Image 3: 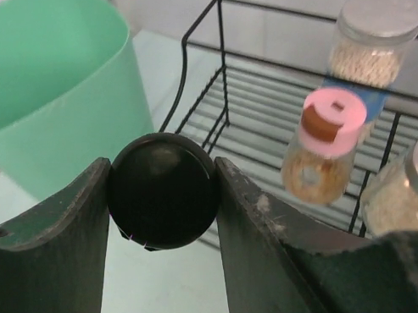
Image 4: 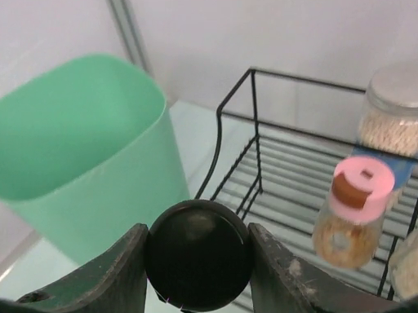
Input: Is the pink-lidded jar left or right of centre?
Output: Right
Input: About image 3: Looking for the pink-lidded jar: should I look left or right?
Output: Right
